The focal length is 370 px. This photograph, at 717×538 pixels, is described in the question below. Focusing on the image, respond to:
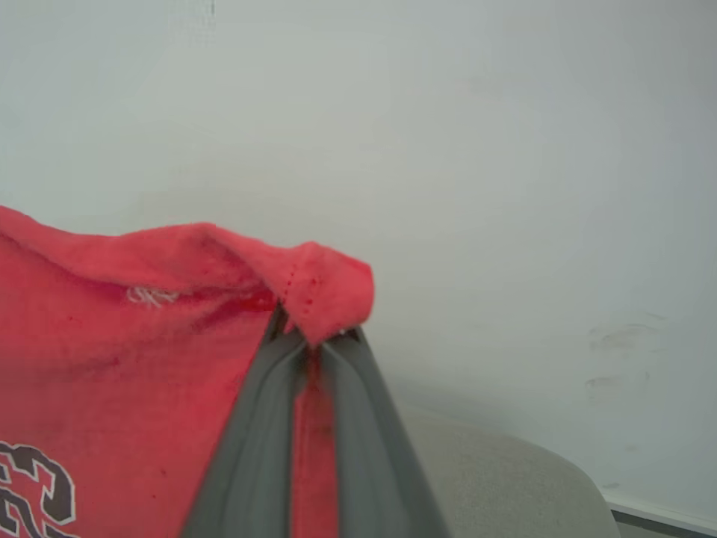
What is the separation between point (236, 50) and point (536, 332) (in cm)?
62.8

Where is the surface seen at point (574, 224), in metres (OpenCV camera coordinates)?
(0.290, -0.060, 0.532)

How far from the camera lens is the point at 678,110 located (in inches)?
17.60

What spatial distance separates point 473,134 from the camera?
498 millimetres

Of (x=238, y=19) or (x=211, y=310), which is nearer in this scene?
(x=211, y=310)

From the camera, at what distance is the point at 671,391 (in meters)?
0.637

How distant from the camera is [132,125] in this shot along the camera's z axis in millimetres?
578

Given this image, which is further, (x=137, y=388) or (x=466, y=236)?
(x=466, y=236)

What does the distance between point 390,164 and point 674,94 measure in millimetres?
327

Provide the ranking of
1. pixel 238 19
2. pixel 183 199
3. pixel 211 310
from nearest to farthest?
pixel 211 310, pixel 238 19, pixel 183 199

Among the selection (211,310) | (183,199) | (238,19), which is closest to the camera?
(211,310)

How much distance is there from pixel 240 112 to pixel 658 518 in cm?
110.4

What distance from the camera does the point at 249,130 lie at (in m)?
0.548

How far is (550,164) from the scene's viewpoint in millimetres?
500

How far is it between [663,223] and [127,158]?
82.5cm

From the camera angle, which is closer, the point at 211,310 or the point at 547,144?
the point at 211,310

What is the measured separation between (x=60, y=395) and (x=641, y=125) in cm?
61.0

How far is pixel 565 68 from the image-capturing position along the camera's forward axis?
44.6 cm

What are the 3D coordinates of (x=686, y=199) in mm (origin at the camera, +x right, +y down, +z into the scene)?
(405, -87, 491)

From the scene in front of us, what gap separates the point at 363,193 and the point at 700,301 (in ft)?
1.618

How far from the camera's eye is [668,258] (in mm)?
531

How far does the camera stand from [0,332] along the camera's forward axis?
0.160 meters

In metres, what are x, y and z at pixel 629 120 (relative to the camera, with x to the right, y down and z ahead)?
(0.316, -0.174, 0.460)
